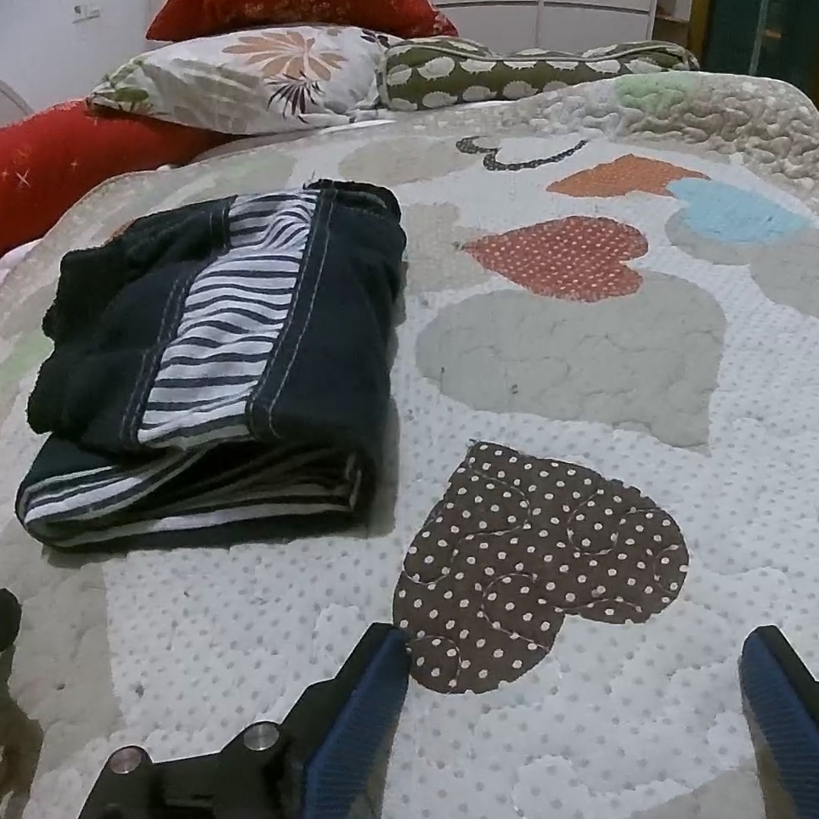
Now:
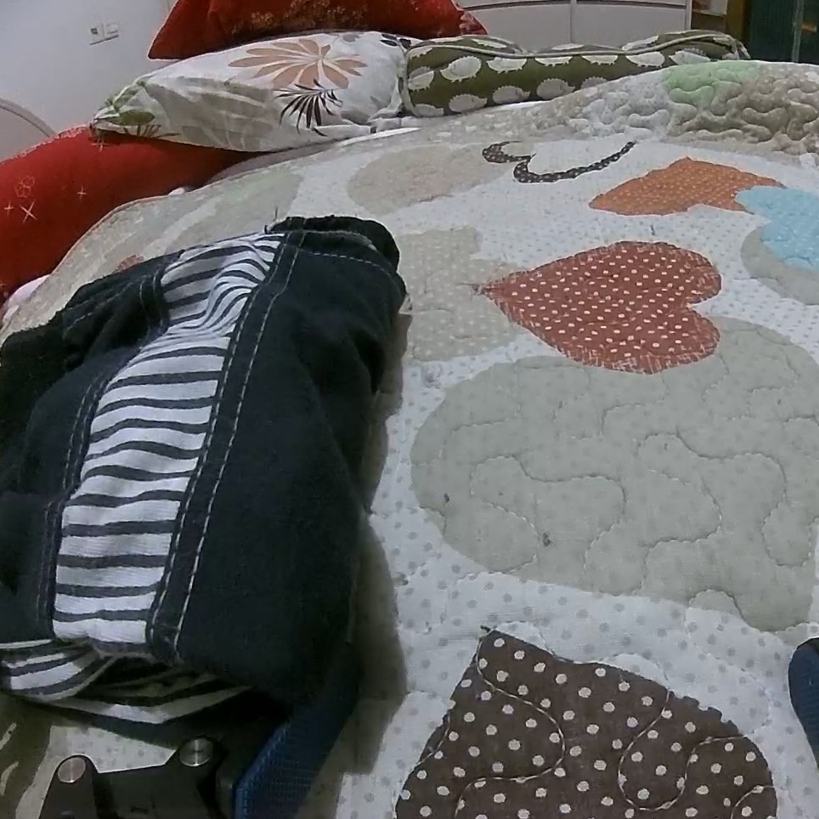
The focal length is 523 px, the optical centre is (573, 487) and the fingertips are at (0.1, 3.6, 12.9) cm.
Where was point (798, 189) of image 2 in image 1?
[720, 181]
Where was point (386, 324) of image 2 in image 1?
[397, 263]
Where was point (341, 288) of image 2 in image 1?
[367, 233]
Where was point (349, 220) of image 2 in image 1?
[367, 185]
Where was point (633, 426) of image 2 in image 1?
[575, 332]
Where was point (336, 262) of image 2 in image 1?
[360, 215]
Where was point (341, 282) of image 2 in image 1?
[367, 229]
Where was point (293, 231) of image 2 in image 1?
[326, 189]
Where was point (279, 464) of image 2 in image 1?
[345, 328]
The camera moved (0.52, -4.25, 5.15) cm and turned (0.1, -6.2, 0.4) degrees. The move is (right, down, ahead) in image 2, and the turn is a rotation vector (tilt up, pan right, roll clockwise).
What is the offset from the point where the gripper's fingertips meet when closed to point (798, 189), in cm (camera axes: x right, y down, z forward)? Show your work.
Same point in image 1: (720, 181)
Lens distortion: too large to triangulate
Depth ≈ 24.0 cm
Right of the camera ≈ 12.7 cm
Down from the camera ≈ -16.8 cm
Offset = (right, down, depth) - fingertips = (12.7, -16.8, 24.0) - (0.1, 3.6, 12.9) = (12.6, -20.4, 11.1) cm
Is that point where the fingertips would close? no
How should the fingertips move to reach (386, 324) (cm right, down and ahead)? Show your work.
Same point in image 1: (397, 263)
Lens distortion: too large to triangulate
Depth ≈ 14.8 cm
Right of the camera ≈ -5.7 cm
Down from the camera ≈ -5.0 cm
Offset = (right, down, depth) - fingertips = (-5.7, -5.0, 14.8) - (0.1, 3.6, 12.9) = (-5.8, -8.6, 1.9) cm
Is that point where the fingertips would close? no
